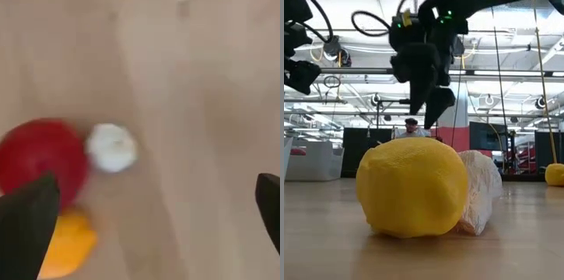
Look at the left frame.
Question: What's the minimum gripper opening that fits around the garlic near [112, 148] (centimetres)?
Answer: 3.7 centimetres

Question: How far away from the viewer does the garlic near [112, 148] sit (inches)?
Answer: It's roughly 7.9 inches from the lens.

